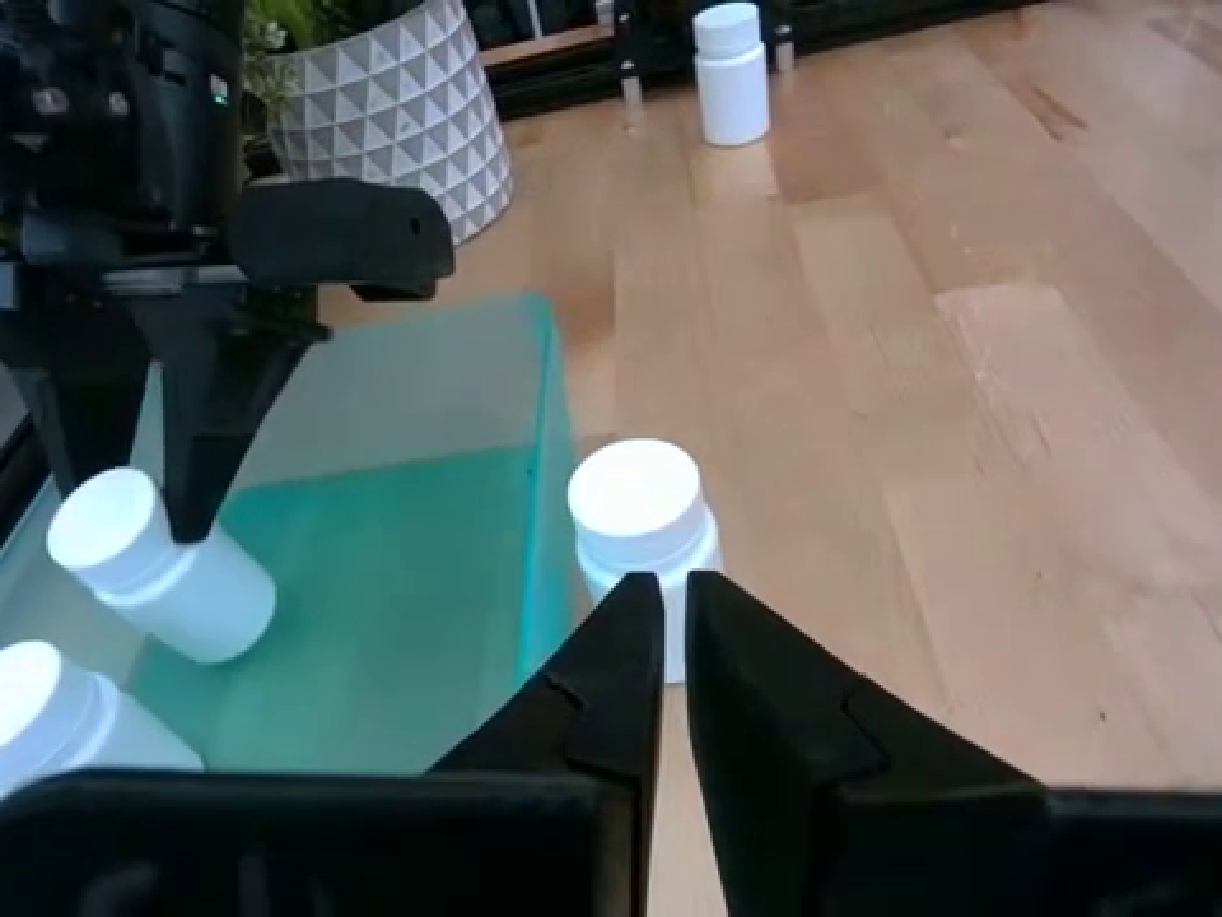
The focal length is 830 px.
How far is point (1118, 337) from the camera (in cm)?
31.8
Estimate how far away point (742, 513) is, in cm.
29.9
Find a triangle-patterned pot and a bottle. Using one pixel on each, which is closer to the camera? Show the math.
Triangle-patterned pot: at (385, 118), depth: about 43.0 cm
Bottle: at (645, 520), depth: about 21.9 cm
Depths: 21.9 < 43.0
Answer: bottle
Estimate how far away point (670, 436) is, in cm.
33.6
